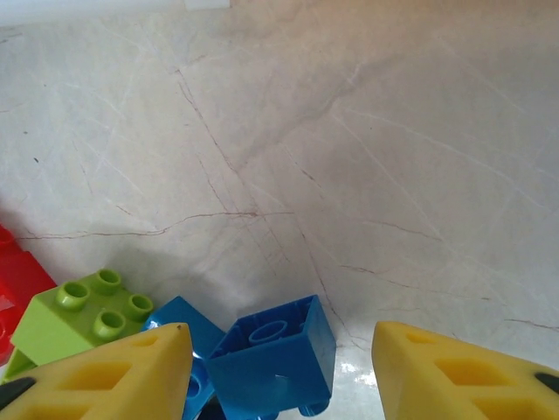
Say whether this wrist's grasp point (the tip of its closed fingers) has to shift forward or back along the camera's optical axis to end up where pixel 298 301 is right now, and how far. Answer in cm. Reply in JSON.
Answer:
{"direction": "forward", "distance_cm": 2.6}

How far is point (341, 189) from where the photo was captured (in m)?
0.114

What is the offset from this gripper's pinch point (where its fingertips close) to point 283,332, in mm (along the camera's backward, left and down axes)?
(-8, -1, 1)

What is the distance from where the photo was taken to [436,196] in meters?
0.108

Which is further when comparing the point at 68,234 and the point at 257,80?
the point at 68,234

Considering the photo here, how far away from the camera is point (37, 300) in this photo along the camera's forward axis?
10.7cm

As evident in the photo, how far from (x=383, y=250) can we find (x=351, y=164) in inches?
1.19

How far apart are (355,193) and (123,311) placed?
3.52 inches

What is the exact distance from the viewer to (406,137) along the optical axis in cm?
10.8

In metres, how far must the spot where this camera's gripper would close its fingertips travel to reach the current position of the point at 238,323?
0.033

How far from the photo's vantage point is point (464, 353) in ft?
0.231

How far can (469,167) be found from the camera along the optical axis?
0.105m

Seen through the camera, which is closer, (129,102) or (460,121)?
(460,121)

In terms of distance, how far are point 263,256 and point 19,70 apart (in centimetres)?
12.3

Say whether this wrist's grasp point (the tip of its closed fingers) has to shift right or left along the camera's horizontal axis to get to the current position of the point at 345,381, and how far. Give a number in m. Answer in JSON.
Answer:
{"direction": "right", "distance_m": 0.023}

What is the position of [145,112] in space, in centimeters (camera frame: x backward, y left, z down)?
(-12.6, 4.8, -3.6)

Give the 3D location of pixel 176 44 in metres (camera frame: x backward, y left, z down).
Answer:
(-0.121, 0.035, -0.059)

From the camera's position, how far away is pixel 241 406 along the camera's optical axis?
0.095m

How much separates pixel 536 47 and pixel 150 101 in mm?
124

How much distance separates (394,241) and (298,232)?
32mm

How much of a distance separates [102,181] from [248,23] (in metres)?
0.080

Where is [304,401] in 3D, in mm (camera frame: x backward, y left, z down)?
(-90, -8, 50)

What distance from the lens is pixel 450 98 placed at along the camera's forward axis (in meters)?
0.104

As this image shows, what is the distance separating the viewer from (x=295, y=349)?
0.090 meters
